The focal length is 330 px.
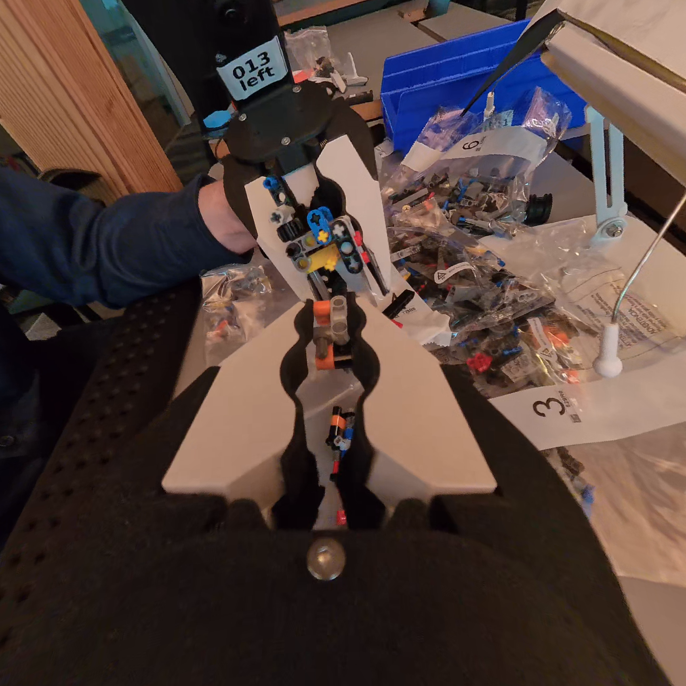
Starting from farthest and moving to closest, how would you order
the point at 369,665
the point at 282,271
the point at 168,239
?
1. the point at 168,239
2. the point at 282,271
3. the point at 369,665

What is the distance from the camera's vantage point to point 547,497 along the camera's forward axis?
2.54 inches

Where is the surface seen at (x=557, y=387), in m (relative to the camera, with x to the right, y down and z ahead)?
(0.151, 0.030, 0.240)

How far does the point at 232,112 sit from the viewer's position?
78.3 centimetres

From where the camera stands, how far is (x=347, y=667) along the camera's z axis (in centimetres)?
4.1

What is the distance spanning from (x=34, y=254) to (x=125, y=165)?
15.06 inches

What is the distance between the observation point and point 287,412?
7.9 centimetres

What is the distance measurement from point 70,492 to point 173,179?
0.743 metres

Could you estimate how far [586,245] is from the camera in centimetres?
32.5

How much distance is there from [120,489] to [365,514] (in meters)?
0.189

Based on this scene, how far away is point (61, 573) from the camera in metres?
0.050

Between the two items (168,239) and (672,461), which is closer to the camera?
(672,461)

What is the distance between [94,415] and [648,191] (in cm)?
62.6

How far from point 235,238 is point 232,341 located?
10.6 cm

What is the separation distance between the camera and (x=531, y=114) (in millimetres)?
376

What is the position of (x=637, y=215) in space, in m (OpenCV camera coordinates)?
(0.318, -0.141, 0.364)

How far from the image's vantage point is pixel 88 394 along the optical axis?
31.7 centimetres

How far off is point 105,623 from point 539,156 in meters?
0.479

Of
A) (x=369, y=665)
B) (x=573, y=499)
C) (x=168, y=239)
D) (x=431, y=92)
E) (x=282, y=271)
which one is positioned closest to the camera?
(x=369, y=665)

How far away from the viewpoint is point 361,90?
28.00 inches

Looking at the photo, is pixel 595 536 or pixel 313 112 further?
pixel 313 112

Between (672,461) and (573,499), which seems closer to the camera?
(573,499)

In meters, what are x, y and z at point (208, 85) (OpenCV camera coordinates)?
(-0.463, -0.882, 1.056)
